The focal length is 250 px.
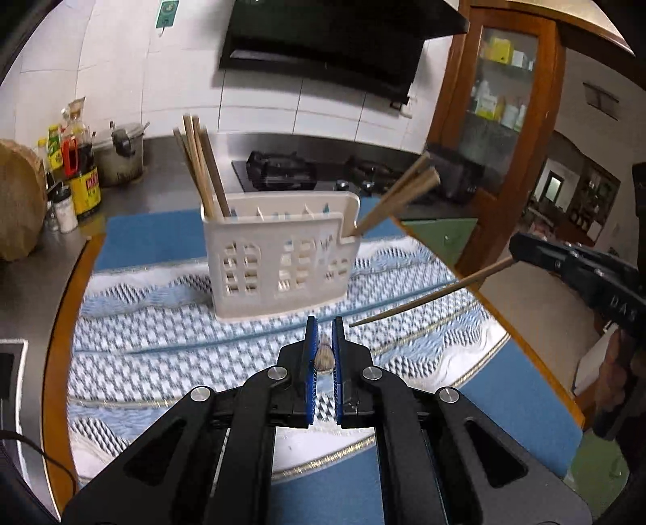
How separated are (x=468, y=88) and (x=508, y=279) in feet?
6.55

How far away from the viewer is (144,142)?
0.68 metres

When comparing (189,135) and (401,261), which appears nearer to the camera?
(189,135)

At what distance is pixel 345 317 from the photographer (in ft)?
1.12

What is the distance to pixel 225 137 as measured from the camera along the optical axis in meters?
0.84

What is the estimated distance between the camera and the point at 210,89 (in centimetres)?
70.0

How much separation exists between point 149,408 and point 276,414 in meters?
0.22

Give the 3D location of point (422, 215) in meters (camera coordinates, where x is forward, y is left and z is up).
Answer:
(0.876, -0.360, 0.173)

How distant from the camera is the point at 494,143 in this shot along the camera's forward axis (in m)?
1.00

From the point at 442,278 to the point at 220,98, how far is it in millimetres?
961

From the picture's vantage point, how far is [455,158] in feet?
3.09

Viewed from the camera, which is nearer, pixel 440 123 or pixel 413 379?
pixel 413 379

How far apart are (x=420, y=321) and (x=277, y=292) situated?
224 millimetres

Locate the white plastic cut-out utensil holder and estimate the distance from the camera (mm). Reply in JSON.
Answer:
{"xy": [279, 263], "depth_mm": 266}

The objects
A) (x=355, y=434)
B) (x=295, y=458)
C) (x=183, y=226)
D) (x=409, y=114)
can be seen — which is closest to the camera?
(x=295, y=458)

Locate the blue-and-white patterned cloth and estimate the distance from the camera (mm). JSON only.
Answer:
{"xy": [161, 323], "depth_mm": 258}

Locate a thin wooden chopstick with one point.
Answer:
(323,355)

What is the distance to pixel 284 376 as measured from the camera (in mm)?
78

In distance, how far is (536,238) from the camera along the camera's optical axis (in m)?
0.12

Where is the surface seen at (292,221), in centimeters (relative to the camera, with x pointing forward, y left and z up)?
(24.2, 3.3, 3.9)
